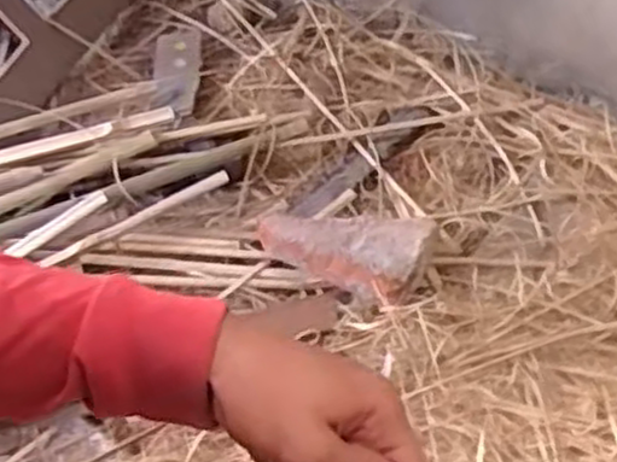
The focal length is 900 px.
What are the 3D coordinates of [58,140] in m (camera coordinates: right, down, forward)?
(-0.297, -0.108, 1.090)

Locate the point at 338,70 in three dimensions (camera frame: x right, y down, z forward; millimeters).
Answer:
(39, -205, 1155)

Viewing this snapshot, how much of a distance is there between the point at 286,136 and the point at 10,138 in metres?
0.333

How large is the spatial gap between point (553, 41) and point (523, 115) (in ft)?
0.310

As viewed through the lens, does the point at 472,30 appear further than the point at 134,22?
No

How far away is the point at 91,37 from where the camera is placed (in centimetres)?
127.8

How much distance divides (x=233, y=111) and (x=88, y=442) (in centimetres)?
46.2

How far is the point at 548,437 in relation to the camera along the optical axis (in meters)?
0.869

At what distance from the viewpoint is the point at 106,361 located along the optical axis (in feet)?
1.437

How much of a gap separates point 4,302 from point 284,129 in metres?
0.678

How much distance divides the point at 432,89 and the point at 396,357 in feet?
1.213

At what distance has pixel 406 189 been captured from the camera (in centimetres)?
108.8

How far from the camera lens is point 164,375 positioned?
43.0 cm

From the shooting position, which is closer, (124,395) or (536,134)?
(124,395)

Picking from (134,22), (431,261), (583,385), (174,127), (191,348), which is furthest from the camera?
(134,22)

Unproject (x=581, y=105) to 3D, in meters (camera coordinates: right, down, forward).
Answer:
(0.323, -0.149, 1.055)

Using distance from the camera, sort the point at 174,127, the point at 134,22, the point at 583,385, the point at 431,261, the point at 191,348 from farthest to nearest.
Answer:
the point at 134,22 → the point at 174,127 → the point at 431,261 → the point at 583,385 → the point at 191,348

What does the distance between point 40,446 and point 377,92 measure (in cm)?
57.6

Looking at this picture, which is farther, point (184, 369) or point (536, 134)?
point (536, 134)

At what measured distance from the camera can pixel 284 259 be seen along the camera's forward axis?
0.999 m

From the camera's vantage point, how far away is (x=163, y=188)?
1.056 metres

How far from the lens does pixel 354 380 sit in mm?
442

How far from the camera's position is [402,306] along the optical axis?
92.0 cm
